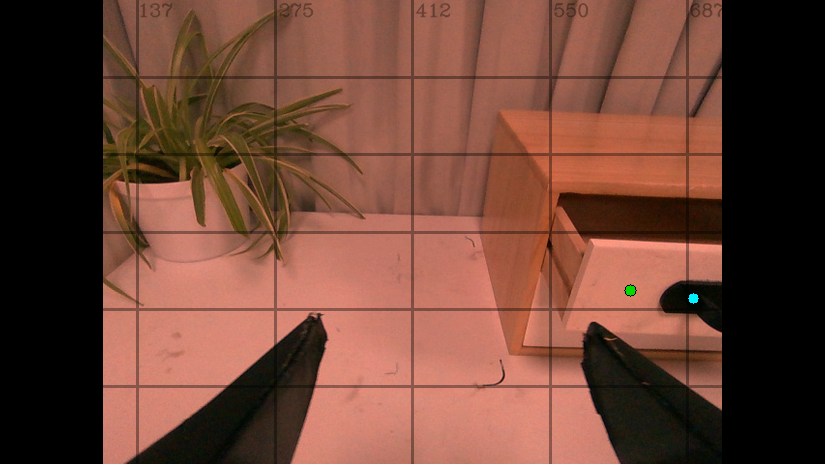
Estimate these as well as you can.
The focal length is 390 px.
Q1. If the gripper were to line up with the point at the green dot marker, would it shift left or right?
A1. Right.

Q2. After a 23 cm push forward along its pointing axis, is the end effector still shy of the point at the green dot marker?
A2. No.

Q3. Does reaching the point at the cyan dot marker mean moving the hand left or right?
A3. Right.

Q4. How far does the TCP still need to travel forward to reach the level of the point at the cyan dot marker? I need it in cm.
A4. Around 13.5 cm.

